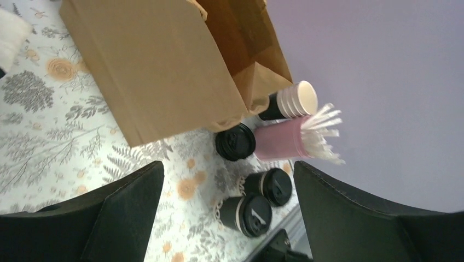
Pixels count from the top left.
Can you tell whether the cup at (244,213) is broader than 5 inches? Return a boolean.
False
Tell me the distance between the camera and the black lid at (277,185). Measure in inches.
20.8
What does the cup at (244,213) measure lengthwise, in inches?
4.4
